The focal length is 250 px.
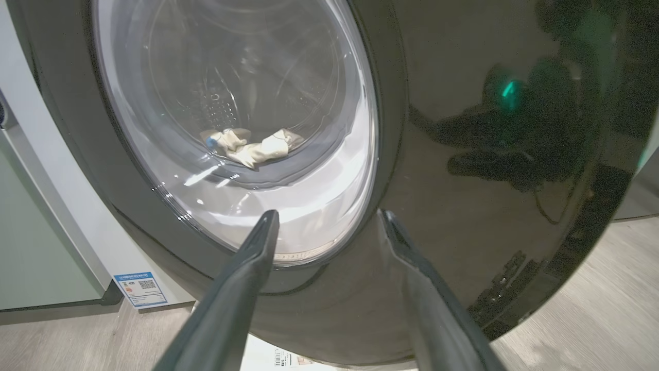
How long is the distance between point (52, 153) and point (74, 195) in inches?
2.70

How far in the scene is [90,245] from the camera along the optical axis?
0.415 meters

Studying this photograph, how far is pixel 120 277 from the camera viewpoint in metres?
0.471

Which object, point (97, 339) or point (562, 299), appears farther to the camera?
point (562, 299)

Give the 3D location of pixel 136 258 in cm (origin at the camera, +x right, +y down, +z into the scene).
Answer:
(-35.1, 14.3, 45.2)

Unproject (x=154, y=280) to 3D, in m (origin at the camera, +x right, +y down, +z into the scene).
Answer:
(-0.349, 0.202, 0.497)

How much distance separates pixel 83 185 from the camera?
0.353 meters

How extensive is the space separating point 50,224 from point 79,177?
4.71 inches

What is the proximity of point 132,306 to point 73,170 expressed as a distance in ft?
1.334

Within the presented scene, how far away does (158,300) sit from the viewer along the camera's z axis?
1.760ft

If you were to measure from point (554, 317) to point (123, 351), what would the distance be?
1004mm

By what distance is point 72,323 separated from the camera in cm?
53.9

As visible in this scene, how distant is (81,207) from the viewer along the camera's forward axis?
0.371 meters

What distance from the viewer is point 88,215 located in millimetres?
381

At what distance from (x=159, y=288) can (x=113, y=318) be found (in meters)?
0.176

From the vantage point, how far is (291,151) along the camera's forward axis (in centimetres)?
46.1

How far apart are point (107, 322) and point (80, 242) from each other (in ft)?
0.888

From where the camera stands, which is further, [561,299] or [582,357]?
[561,299]

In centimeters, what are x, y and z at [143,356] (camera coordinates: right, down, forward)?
(-37.7, 36.2, 49.5)

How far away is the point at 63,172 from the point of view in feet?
1.108
